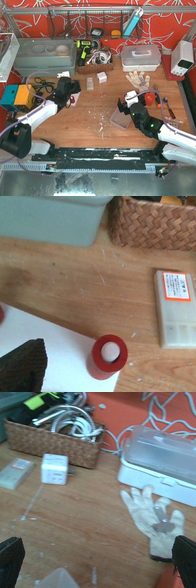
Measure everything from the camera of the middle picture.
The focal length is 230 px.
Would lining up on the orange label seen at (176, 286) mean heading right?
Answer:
Yes
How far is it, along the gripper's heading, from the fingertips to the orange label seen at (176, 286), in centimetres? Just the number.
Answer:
18.0
